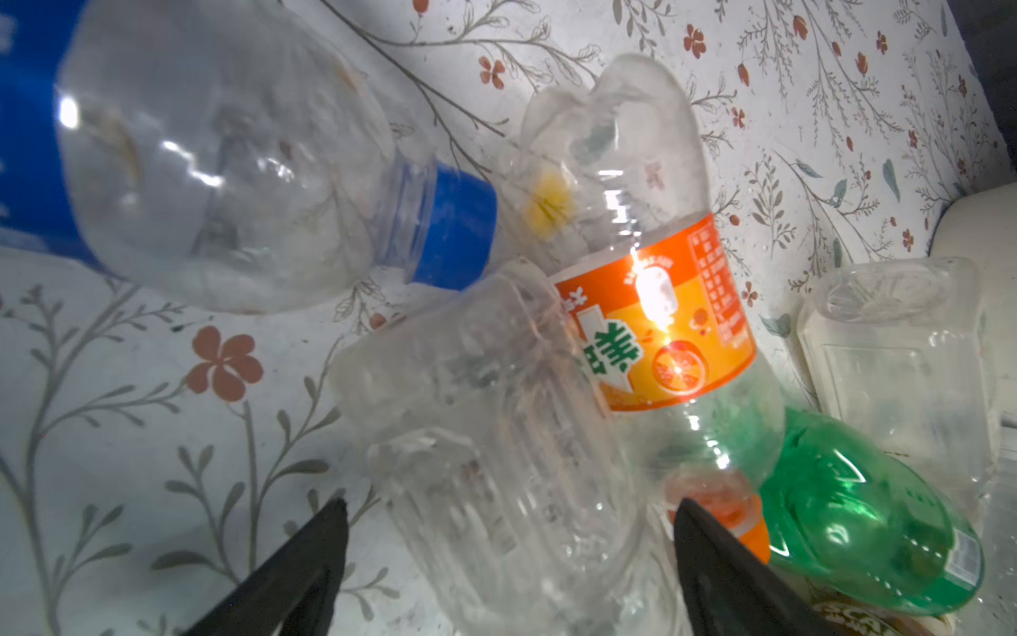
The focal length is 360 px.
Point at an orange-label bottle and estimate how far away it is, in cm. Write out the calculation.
Position in the image: (654, 308)
Edges: (634, 250), (690, 399)
Size in pixels = √((690 - 634)² + (399 - 250)²) = 159 px
True size ≈ 4.1 cm
Depth = focal length × true size / size in pixels = 360 × 4.1 / 159 = 9.3 cm
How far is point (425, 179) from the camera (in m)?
0.09
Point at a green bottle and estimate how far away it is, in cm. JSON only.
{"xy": [866, 531], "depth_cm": 12.4}
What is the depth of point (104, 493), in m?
0.09
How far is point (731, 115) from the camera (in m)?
0.20
